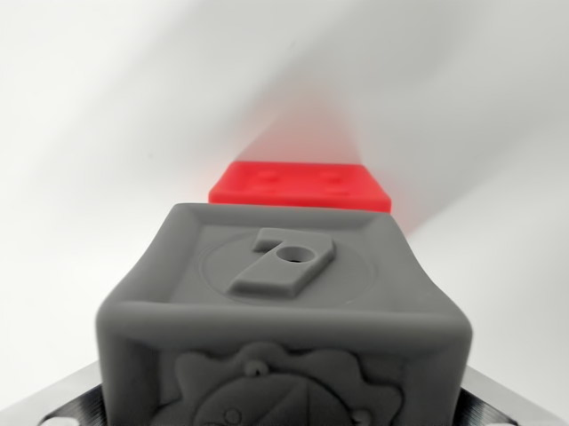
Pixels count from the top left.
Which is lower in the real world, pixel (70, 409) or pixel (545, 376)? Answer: pixel (545, 376)
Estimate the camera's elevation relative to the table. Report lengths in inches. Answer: 7.0
